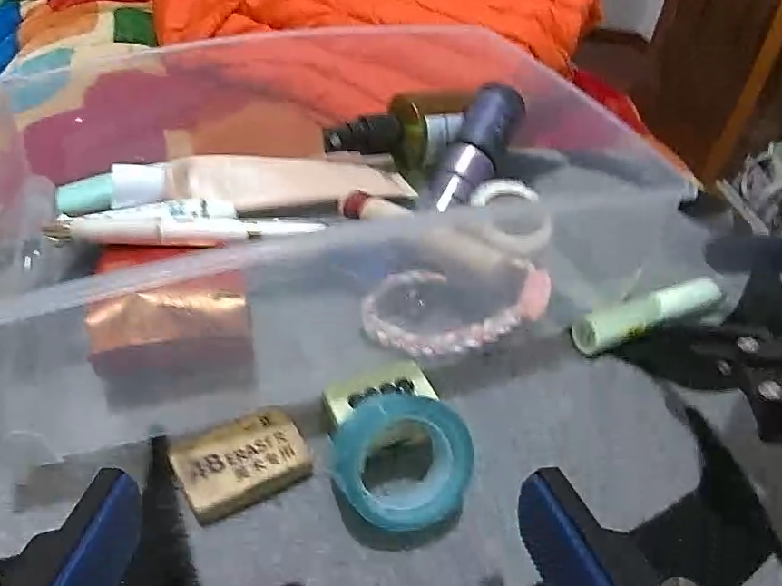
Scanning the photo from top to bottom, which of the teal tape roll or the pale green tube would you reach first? the pale green tube
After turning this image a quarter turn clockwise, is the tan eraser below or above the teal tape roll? above
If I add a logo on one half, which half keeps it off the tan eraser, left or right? right
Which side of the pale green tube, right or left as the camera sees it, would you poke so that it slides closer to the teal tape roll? right
